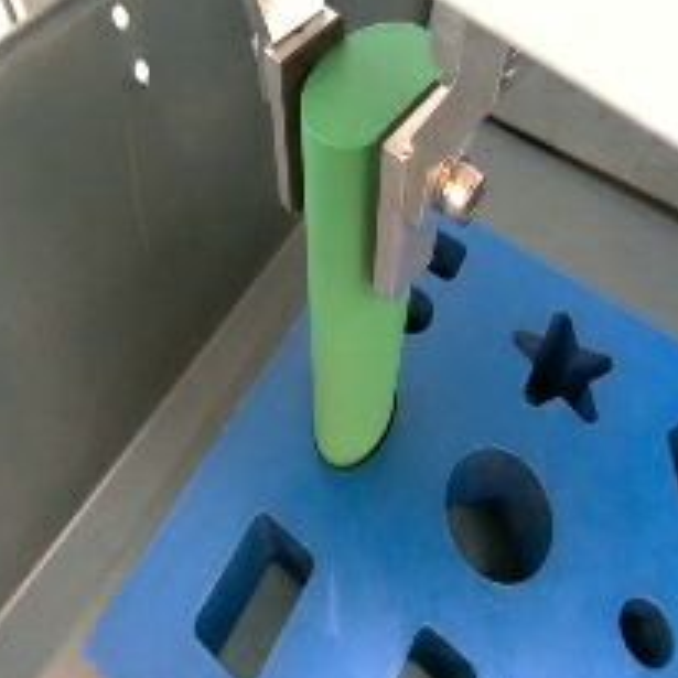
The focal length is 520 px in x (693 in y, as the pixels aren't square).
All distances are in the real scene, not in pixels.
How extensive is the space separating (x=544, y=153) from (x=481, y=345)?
0.624 feet

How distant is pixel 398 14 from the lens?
1.276ft

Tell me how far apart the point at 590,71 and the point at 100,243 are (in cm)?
22.7

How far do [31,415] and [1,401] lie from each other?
0.01 meters

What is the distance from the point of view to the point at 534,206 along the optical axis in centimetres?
35.8

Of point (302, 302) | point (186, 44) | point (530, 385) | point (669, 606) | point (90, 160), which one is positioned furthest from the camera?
point (302, 302)

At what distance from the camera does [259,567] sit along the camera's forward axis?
239 millimetres

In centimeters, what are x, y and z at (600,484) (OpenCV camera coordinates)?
(10.9, 4.5, 21.7)

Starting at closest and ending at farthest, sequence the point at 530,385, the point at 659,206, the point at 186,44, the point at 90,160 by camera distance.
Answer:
the point at 90,160
the point at 186,44
the point at 530,385
the point at 659,206

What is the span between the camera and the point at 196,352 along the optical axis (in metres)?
0.30

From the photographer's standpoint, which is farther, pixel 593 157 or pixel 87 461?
pixel 593 157

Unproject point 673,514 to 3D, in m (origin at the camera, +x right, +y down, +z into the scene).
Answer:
(0.135, 0.053, 0.211)

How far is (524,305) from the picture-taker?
257 millimetres

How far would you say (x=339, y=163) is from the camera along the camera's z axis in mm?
115

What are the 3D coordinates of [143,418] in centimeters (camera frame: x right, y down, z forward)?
(-10.9, 3.3, 28.4)

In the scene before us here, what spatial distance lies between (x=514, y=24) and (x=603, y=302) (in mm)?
212

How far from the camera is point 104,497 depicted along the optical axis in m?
0.27

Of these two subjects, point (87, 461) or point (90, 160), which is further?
point (87, 461)

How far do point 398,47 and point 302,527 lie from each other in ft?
0.46

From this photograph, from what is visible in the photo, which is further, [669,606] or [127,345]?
[127,345]

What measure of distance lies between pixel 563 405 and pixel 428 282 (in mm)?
77

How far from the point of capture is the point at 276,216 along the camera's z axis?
0.34 metres

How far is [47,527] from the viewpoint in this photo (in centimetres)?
25.2
